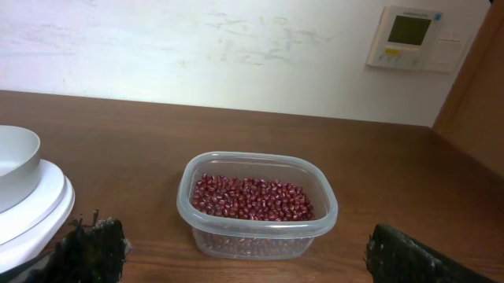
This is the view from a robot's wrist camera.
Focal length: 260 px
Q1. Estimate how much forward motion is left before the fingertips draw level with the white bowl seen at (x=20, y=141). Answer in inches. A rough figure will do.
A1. 7 inches

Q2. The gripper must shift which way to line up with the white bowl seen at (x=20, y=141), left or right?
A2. left

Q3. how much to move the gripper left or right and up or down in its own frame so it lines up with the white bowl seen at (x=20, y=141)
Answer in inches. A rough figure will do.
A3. left: 10 inches / down: 2 inches

